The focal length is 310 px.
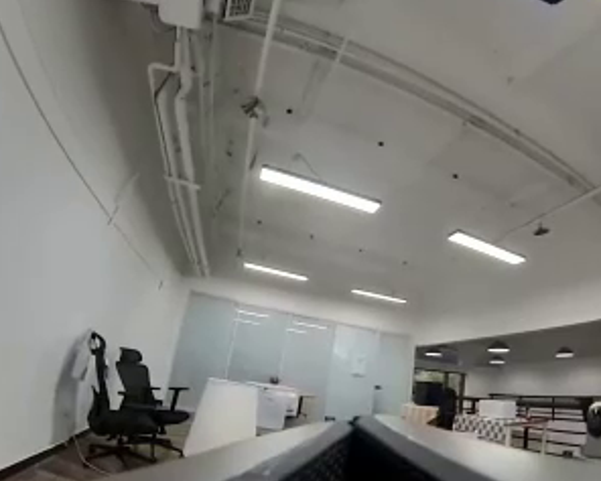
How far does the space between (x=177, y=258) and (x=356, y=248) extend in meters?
3.342

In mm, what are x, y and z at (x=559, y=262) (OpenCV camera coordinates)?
(3818, 277, 3543)

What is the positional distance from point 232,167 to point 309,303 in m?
3.226

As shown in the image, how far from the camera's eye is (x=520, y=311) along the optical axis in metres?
3.999

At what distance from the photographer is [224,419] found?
0.553 m

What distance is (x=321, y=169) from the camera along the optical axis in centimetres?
383.3

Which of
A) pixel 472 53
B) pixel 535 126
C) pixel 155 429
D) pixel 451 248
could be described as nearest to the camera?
pixel 472 53

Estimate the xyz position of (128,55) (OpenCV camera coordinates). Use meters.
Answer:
(-1.342, -1.411, 2.075)

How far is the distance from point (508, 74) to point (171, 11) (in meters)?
2.322

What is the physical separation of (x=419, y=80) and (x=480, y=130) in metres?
0.779

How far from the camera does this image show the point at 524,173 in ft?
9.451

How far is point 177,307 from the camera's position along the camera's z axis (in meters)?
5.656

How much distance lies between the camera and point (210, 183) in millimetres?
4340

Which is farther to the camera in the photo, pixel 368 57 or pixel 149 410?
pixel 149 410

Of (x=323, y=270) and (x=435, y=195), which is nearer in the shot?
(x=435, y=195)

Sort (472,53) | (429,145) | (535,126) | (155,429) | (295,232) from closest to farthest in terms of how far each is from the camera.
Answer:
(472,53), (535,126), (155,429), (429,145), (295,232)

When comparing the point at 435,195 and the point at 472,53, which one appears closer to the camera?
the point at 472,53

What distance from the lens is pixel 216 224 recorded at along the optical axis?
5.744m

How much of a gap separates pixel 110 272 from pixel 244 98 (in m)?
2.152

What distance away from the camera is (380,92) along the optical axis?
256.4cm

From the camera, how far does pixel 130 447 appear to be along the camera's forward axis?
2587mm

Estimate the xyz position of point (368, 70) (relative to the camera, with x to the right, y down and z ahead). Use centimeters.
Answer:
(48.3, -132.1, 215.5)

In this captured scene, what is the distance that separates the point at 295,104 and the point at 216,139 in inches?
48.18
